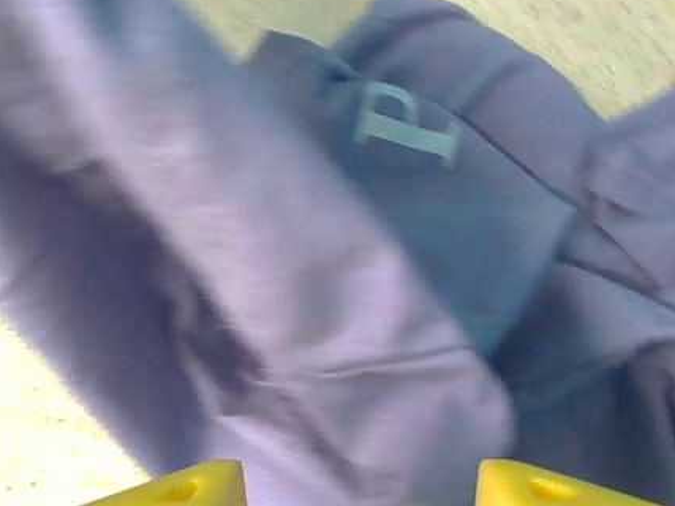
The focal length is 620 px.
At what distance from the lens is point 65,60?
0.10m

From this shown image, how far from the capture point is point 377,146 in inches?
11.10

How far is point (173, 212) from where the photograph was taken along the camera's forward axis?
0.382ft

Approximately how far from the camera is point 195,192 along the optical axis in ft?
0.37

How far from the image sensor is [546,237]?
9.85 inches

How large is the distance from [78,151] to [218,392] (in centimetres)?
7.6

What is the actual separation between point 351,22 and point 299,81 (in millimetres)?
143

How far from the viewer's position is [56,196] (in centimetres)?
13.0

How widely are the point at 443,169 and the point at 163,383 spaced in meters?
0.16

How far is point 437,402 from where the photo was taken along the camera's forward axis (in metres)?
0.14

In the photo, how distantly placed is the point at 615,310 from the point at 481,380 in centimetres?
11.6

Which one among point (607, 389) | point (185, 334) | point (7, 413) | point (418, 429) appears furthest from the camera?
point (7, 413)

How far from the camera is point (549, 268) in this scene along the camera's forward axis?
0.806ft

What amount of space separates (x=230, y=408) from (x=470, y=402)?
0.215 ft

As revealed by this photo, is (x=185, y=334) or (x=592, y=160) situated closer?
(x=185, y=334)

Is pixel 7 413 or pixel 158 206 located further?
pixel 7 413

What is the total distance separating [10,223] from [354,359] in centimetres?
7.5

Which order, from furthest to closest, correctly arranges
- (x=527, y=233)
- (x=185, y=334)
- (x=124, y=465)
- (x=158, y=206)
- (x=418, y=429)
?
(x=124, y=465), (x=527, y=233), (x=185, y=334), (x=418, y=429), (x=158, y=206)

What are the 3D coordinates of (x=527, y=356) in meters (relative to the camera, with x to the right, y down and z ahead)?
(0.073, 0.040, 0.234)

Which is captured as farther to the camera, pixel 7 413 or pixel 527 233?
pixel 7 413

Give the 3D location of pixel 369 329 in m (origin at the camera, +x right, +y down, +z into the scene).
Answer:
(0.007, 0.016, 0.130)

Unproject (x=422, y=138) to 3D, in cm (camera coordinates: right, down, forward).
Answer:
(3.9, -5.2, 28.3)

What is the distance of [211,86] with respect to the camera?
10.6cm
